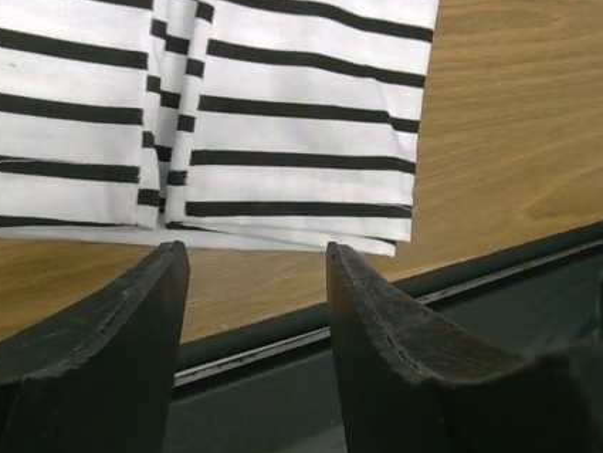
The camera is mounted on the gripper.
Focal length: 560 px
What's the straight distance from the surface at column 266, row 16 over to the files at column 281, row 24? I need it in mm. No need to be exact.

Files not visible

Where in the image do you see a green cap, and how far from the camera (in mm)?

Not in the image

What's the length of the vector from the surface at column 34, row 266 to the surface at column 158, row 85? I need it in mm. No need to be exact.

72

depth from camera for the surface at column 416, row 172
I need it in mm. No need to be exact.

249

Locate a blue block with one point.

Not in this picture

